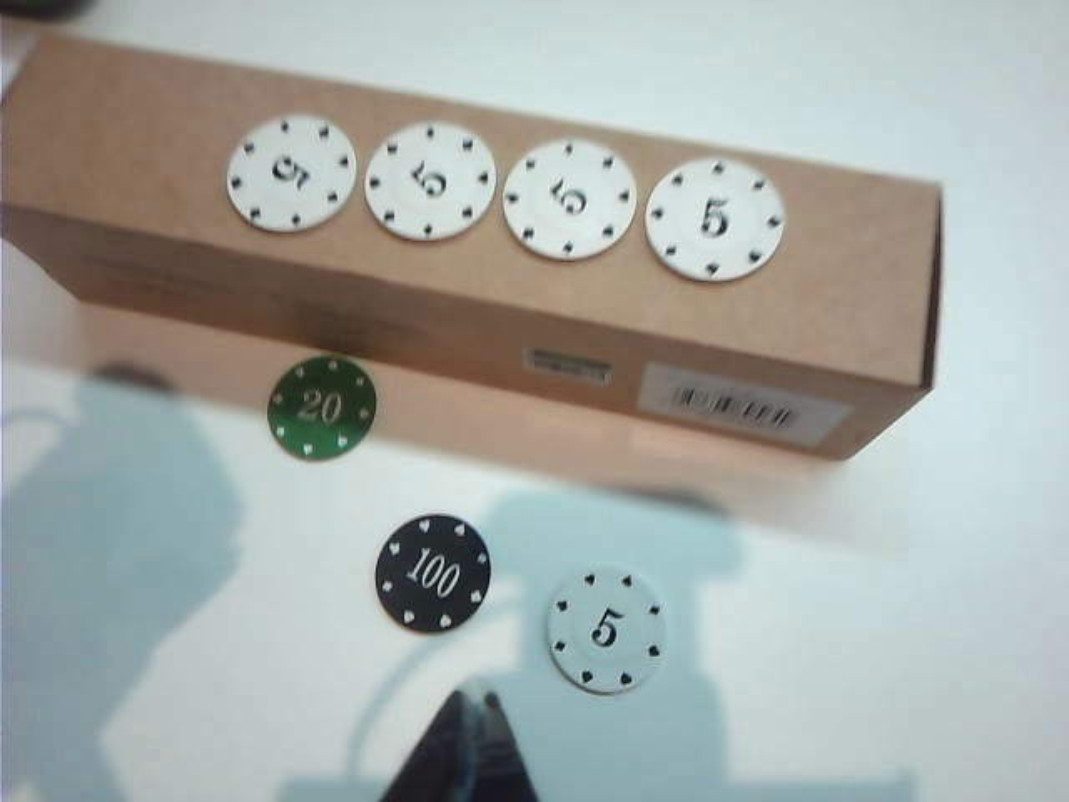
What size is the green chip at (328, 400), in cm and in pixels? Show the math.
Real size ≈ 3.9 cm
Edge pixels: (282, 447), (361, 368)
Size in pixels = sqrt((361 - 282)^2 + (447 - 368)^2) = 112 px
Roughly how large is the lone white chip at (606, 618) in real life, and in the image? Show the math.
Real size ≈ 3.9 cm
Edge pixels: (606, 567), (606, 694)
Size in pixels = 694 - 567 = 127 px
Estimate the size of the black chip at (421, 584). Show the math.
Real size ≈ 3.9 cm
Edge pixels: (390, 616), (475, 531)
Size in pixels = sqrt((475 - 390)^2 + (616 - 531)^2) = 120 px
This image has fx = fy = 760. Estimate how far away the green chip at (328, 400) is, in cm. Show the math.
Depth = focal length * real size / size in pixels = 760 * 3.9 / 112 = 26.5 cm
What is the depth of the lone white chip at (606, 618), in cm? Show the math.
Depth = focal length * real size / size in pixels = 760 * 3.9 / 127 = 23.3 cm
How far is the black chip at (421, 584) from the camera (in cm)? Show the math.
Depth = focal length * real size / size in pixels = 760 * 3.9 / 120 = 24.7 cm
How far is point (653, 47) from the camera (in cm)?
31.8
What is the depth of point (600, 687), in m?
0.240
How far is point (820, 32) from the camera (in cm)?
31.7
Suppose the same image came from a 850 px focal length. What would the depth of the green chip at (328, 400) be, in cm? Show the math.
Depth = focal length * real size / size in pixels = 850 * 3.9 / 112 = 29.6 cm
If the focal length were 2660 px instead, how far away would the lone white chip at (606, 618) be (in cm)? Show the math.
Depth = focal length * real size / size in pixels = 2660 * 3.9 / 127 = 81.7 cm
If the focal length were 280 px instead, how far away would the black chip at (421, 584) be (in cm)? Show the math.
Depth = focal length * real size / size in pixels = 280 * 3.9 / 120 = 9.1 cm
